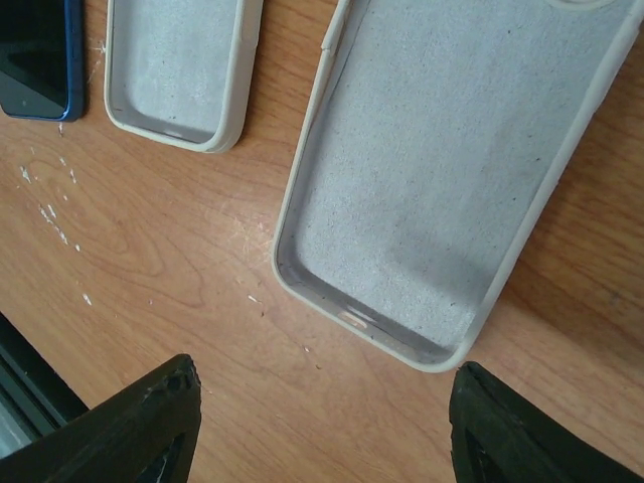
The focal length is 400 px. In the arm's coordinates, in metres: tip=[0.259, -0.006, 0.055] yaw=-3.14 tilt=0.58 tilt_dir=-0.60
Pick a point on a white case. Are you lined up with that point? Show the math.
White case: at (179, 57)
Spot straight below the gripper: (393, 313)
Error right in the image ≈ -0.092 m
Error up in the image ≈ 0.096 m
Image right, in the arm's axes = (cos(yaw), sin(yaw)) = (cos(-3.14), sin(-3.14)) = (-1.000, -0.002)
Image up, in the arm's axes = (-sin(yaw), cos(yaw)) = (0.002, -1.000)
Move = error right × image right + error up × image up = -0.092 × (-1.000, -0.002) + 0.096 × (0.002, -1.000) = (0.092, -0.096) m
Target = tip + move = (0.259, -0.006) + (0.092, -0.096) = (0.351, -0.102) m
Length of the move = √(0.092² + (-0.096)²) = 0.133 m
Lined up (within 0.02 m)? 0.133 ≥ 0.02, so no
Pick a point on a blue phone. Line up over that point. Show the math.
Blue phone: at (41, 30)
Spot straight below the gripper: (393, 313)
Error right in the image ≈ -0.183 m
Error up in the image ≈ 0.121 m
Image right, in the arm's axes = (cos(yaw), sin(yaw)) = (cos(-3.14), sin(-3.14)) = (-1.000, -0.002)
Image up, in the arm's axes = (-sin(yaw), cos(yaw)) = (0.002, -1.000)
Move = error right × image right + error up × image up = -0.183 × (-1.000, -0.002) + 0.121 × (0.002, -1.000) = (0.183, -0.121) m
Target = tip + move = (0.259, -0.006) + (0.183, -0.121) = (0.442, -0.127) m
Length of the move = √(0.183² + (-0.121)²) = 0.219 m
Lined up before the move (within 0.02 m)? 0.219 ≥ 0.02, so no
